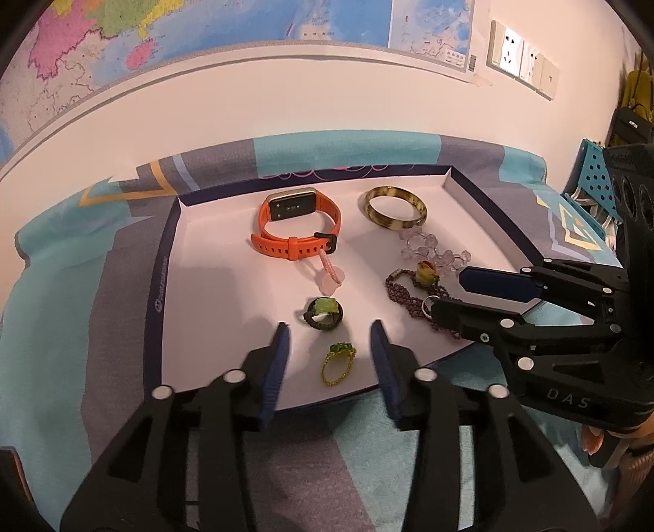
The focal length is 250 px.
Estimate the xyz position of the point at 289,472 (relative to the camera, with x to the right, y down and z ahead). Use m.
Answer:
(-0.020, 0.104, 0.093)

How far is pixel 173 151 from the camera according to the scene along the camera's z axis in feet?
0.742

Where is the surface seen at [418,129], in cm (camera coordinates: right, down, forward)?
(12.6, -18.8, 30.0)

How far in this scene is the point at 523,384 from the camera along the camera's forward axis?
65 millimetres

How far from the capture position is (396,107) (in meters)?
0.270

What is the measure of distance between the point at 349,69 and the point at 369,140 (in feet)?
0.307

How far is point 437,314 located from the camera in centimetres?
13.3

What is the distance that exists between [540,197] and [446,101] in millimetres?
231

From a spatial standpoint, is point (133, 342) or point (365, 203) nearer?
point (133, 342)

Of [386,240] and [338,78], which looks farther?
[338,78]

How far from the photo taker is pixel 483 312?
4.34 inches

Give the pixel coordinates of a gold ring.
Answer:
(339,361)

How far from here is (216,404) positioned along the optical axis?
61 mm

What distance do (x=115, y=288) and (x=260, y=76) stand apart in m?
0.247

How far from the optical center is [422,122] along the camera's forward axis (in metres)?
0.294

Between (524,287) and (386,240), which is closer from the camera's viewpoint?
(524,287)

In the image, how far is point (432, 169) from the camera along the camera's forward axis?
0.254m

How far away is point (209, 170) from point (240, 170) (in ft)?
0.118
